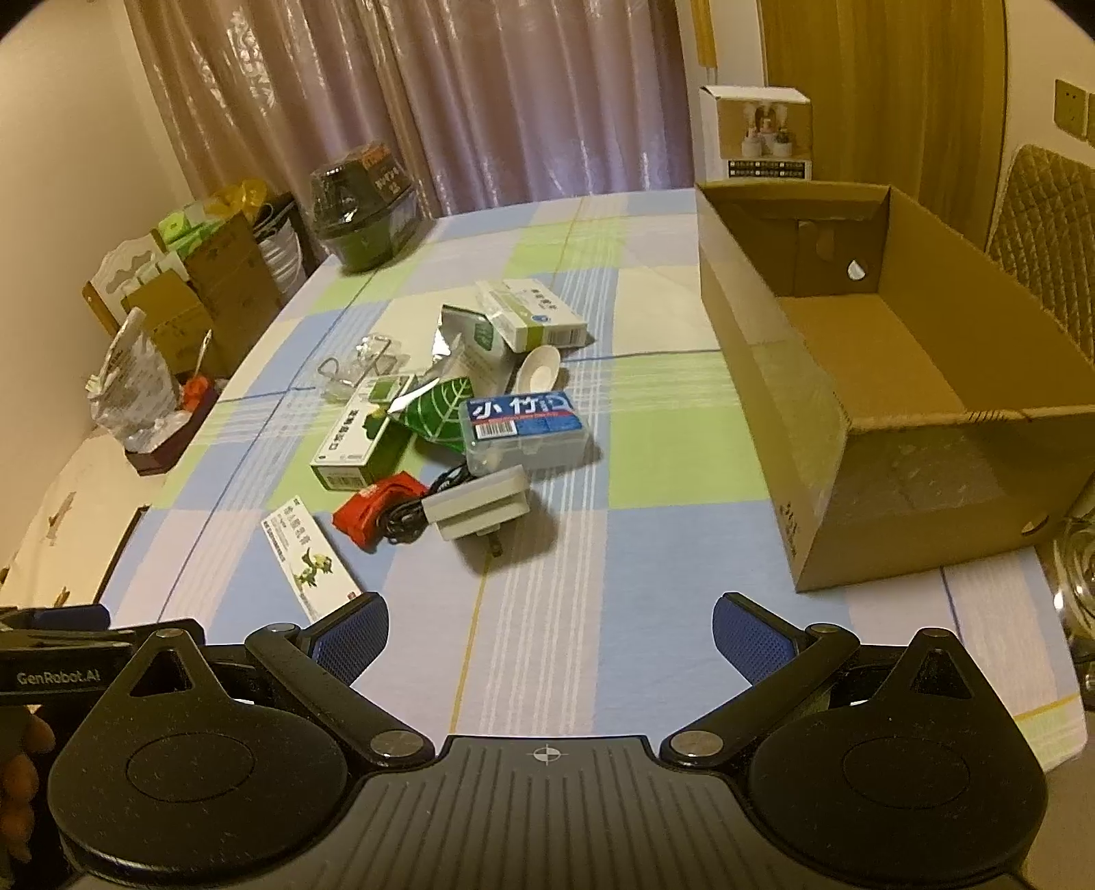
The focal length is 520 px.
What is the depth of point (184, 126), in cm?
122.5
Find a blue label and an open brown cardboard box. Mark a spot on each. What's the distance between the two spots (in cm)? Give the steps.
Blue label: pixel (525, 427), depth ≈ 34.3 cm
Open brown cardboard box: pixel (889, 382), depth ≈ 36.0 cm
Gap across the image ≈ 30.8 cm
Depth gap = 36.0 − 34.3 = 1.7 cm
Distance = √(gap across the image² + depth gap²) = √(30.8² + 1.7²) = 30.8 cm
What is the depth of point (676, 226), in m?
0.61
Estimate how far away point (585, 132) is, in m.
1.32
